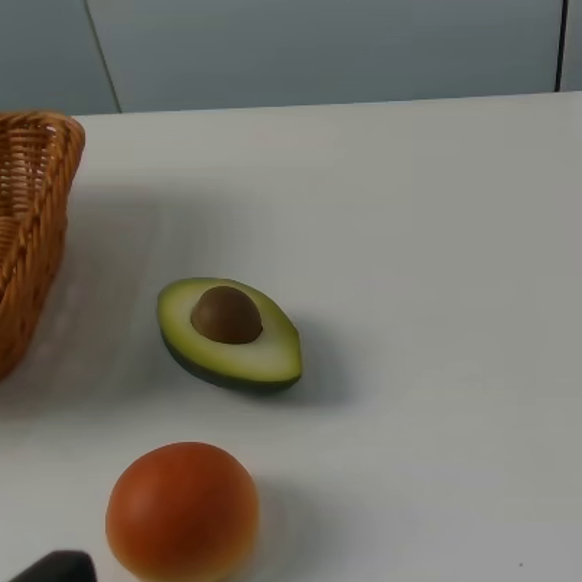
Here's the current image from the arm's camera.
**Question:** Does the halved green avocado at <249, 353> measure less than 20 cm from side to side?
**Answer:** Yes.

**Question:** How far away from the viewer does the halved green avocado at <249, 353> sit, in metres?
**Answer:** 0.466 m.

